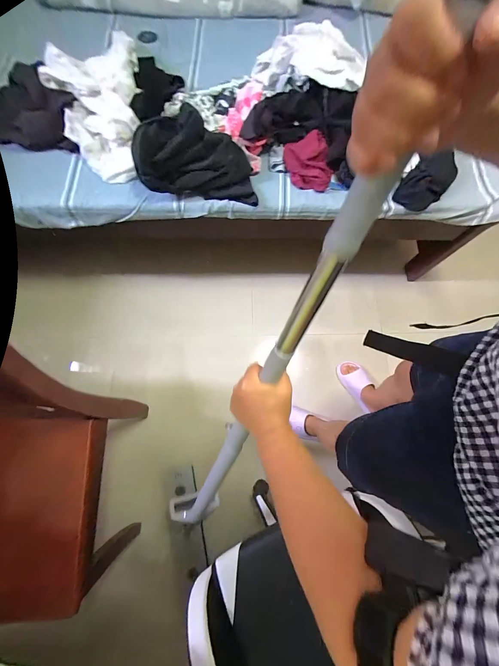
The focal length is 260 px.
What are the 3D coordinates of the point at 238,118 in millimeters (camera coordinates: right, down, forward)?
(-33, -653, 808)

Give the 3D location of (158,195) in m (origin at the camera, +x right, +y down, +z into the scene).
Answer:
(-0.273, -0.412, 0.792)

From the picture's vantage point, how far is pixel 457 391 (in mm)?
281

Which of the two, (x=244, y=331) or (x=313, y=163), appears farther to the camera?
(x=244, y=331)

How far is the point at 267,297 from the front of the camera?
1303mm

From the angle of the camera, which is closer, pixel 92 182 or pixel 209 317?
pixel 92 182

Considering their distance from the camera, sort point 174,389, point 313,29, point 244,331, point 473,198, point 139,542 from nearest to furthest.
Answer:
point 313,29 < point 473,198 < point 139,542 < point 174,389 < point 244,331

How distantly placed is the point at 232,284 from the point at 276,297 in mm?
221

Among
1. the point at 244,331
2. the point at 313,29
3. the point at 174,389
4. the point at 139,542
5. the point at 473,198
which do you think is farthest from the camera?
the point at 244,331

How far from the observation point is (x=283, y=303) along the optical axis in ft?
4.27

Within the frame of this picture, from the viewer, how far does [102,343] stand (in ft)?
3.58

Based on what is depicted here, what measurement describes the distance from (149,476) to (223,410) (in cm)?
38.0

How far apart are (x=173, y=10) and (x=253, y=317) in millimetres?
1263

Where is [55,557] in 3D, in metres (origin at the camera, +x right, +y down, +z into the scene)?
(-0.487, 0.564, 0.665)

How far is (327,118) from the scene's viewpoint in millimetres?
760

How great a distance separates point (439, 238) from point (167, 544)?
146.9 cm

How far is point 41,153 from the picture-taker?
85.1 cm

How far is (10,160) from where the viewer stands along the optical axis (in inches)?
33.74

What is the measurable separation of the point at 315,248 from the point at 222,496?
1.00 m

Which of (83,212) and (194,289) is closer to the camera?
(83,212)

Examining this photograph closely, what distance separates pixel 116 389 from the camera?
1.10 meters

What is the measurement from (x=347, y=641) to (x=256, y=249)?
3.407 feet

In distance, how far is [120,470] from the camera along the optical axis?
1.02 meters
